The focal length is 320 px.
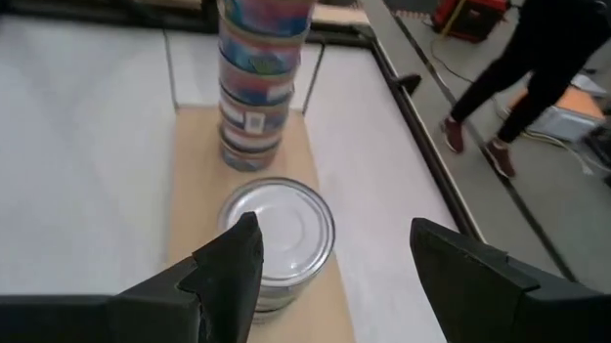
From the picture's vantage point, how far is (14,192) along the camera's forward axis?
0.398 meters

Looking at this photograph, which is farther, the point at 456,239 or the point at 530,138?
the point at 530,138

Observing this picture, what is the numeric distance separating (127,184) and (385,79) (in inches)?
22.19

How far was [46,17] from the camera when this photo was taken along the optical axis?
0.584 m

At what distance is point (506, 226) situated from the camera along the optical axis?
1.723 metres

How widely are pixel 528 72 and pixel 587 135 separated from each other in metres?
1.321

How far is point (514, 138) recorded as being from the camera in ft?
6.059

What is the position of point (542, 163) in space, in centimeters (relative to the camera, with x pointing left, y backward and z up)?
(-162.4, -212.7, 5.4)

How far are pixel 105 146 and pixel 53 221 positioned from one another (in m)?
0.125

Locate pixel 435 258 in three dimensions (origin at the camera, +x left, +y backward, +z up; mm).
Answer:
(-37, -89, -25)

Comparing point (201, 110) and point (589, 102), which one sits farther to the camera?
point (589, 102)

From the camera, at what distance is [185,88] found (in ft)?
1.848

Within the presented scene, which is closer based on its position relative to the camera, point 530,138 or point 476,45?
point 530,138

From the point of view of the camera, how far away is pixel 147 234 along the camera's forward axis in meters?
0.405

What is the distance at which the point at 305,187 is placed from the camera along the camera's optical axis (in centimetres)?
25.3

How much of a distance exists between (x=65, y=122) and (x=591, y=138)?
10.472ft

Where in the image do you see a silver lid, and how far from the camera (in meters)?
(278, 227), 0.234 meters

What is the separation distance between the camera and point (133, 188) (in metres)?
0.437
